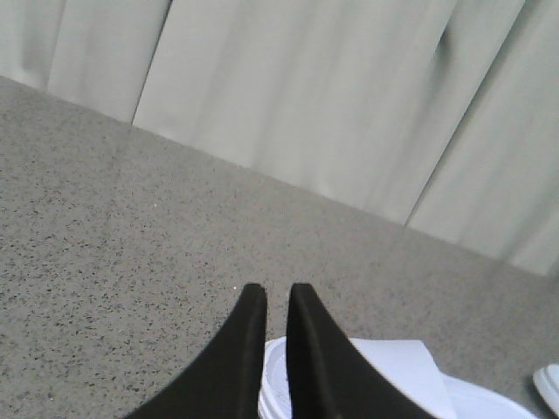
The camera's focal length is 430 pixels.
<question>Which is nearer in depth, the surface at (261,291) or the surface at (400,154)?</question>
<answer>The surface at (261,291)</answer>
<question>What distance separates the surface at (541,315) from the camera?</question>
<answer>Roughly 23.1 inches</answer>
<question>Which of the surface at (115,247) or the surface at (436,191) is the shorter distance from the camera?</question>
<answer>The surface at (115,247)</answer>
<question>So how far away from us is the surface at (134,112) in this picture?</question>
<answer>Roughly 23.7 inches</answer>
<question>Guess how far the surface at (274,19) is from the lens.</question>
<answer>Roughly 21.9 inches</answer>
